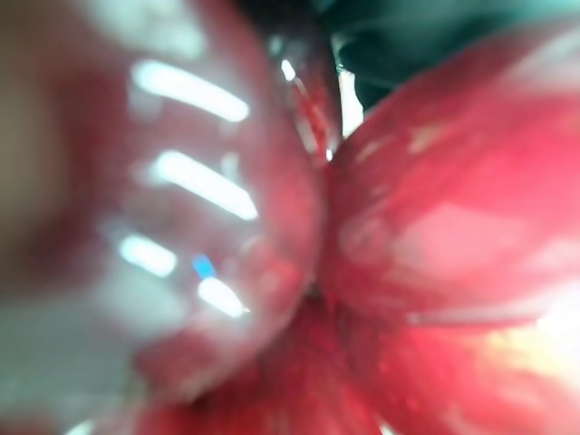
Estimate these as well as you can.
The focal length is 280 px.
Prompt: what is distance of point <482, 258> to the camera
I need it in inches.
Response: Approx. 1.9in.

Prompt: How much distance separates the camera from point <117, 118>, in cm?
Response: Approx. 5.5cm.

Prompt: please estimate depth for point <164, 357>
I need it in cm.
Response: Approx. 6.5cm.

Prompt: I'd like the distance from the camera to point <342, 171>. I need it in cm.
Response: Approx. 6.5cm.

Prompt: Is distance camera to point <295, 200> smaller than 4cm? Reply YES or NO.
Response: NO.

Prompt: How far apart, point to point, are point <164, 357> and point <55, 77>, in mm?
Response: Approx. 59mm.

